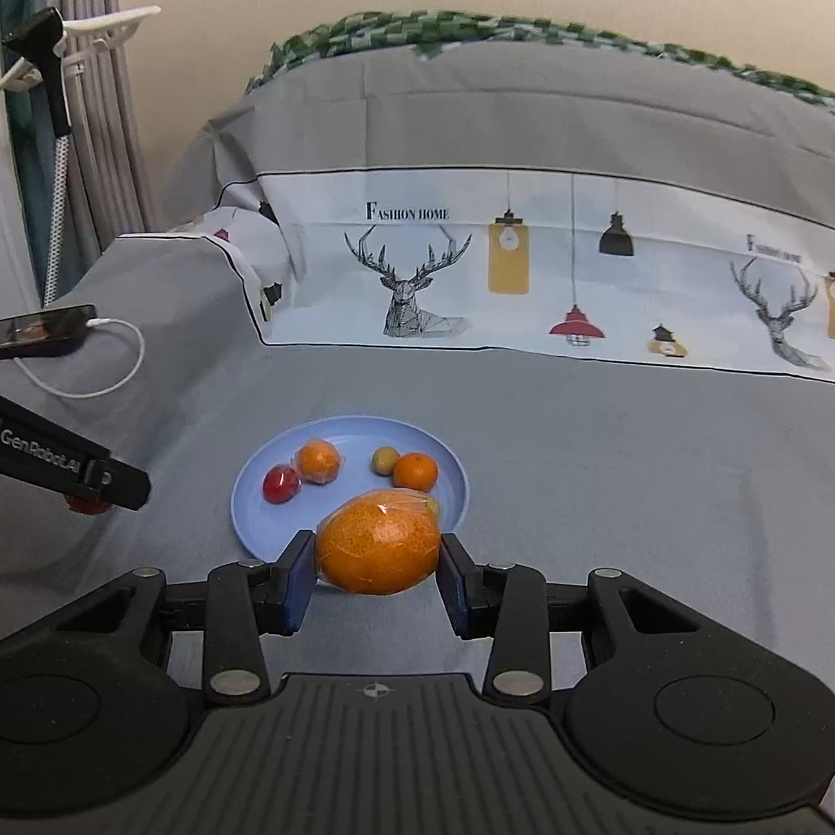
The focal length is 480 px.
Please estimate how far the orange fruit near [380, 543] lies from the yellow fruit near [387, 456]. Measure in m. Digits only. 0.310
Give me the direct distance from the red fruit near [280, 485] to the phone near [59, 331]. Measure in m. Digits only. 0.260
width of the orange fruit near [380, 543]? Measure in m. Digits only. 0.035
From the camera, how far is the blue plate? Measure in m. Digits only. 0.398
